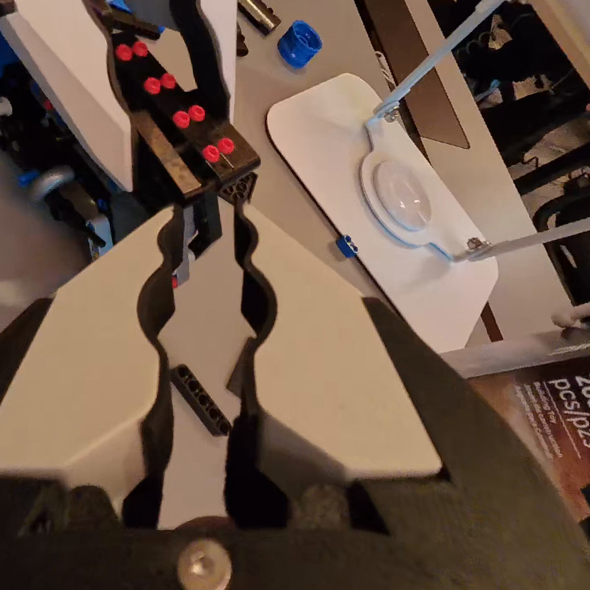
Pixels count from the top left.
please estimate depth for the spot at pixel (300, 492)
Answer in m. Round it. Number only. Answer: 0.08
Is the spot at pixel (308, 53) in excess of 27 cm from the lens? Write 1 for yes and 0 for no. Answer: 1
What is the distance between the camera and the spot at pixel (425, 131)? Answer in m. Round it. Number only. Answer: 0.48
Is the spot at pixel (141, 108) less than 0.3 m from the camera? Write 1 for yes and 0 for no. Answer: 1
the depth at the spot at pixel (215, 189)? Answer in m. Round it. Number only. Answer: 0.15
